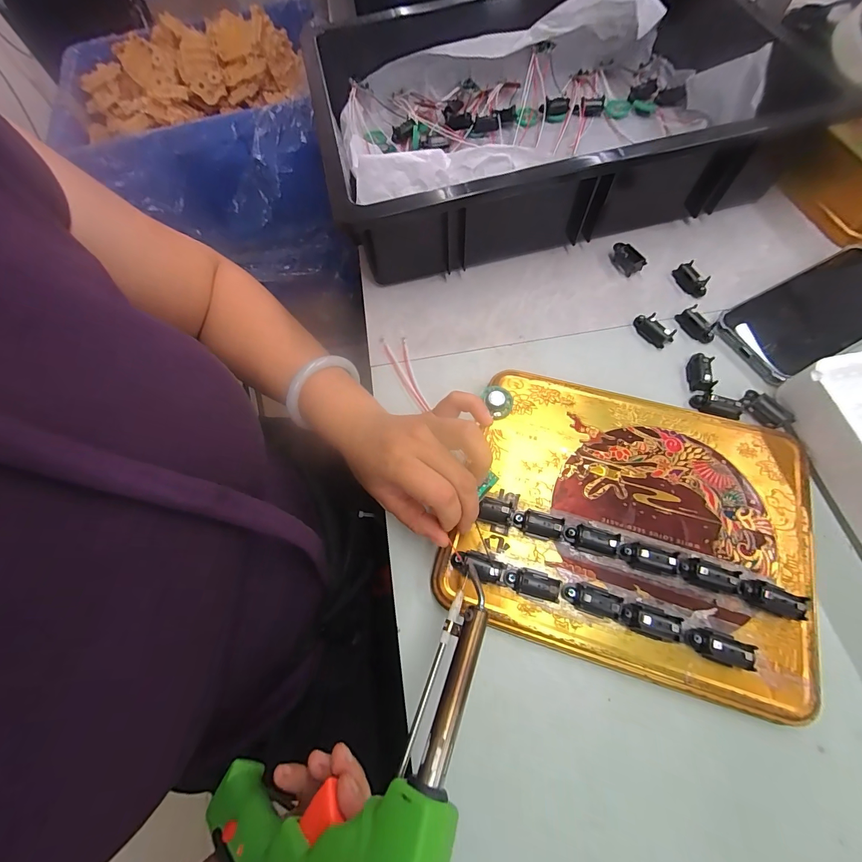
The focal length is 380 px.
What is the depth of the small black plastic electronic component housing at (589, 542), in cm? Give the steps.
Opposite edges: (564, 532), (619, 547)
Physical span ≈ 3.9 cm
Span in pixels = sqrt((619 - 564)^2 + (547 - 532)^2) = 57 px
Depth = focal length * physical span / span in pixels = 380 * 3.9 / 57 = 26.0 cm
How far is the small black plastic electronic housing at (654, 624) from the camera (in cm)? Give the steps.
Opposite edges: (621, 611), (681, 633)
Physical span ≈ 4.0 cm
Span in pixels = sqrt((681 - 621)^2 + (633 - 611)^2) = 64 px
Depth = focal length * physical span / span in pixels = 380 * 4.0 / 64 = 23.8 cm
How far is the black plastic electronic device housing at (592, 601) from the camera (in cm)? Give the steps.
Opposite edges: (562, 590), (621, 610)
Physical span ≈ 4.0 cm
Span in pixels = sqrt((621 - 562)^2 + (610 - 590)^2) = 62 px
Depth = focal length * physical span / span in pixels = 380 * 4.0 / 62 = 24.5 cm
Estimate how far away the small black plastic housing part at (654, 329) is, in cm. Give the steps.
Opposite edges: (636, 317), (670, 343)
Physical span ≈ 3.8 cm
Span in pixels = sqrt((670 - 636)^2 + (343 - 317)^2) = 43 px
Depth = focal length * physical span / span in pixels = 380 * 3.8 / 43 = 33.6 cm
